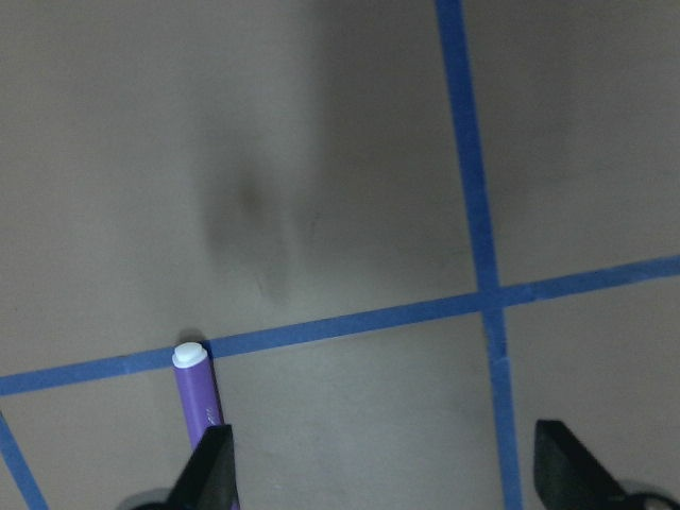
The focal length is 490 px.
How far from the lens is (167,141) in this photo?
201 mm

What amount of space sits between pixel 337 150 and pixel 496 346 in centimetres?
11.9

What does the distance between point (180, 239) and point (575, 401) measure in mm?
205

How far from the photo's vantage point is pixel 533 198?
8.38 inches

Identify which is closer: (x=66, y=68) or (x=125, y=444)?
(x=66, y=68)

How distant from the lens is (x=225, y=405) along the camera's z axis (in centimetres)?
24.0

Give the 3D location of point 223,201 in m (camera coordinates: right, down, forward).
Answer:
(-0.051, -0.024, 0.209)

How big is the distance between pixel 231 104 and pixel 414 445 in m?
0.185

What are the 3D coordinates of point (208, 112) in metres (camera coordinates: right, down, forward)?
(-0.054, -0.058, 0.198)

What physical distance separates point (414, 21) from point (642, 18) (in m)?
0.090

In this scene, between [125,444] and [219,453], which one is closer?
[219,453]

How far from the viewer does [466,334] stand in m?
0.232

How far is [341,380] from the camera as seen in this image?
0.238 m

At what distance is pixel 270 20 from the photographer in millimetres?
189

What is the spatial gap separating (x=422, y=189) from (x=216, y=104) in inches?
3.60

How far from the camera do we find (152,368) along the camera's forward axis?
9.15 inches

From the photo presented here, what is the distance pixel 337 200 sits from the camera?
0.211 m

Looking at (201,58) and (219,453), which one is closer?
(219,453)

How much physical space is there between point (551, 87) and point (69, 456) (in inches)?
11.12

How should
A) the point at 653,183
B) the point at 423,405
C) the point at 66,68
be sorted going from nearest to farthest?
the point at 66,68 → the point at 653,183 → the point at 423,405

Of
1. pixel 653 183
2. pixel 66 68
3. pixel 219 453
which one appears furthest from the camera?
pixel 653 183

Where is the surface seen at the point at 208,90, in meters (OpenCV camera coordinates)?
(-0.053, -0.066, 0.195)

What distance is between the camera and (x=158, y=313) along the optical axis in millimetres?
224
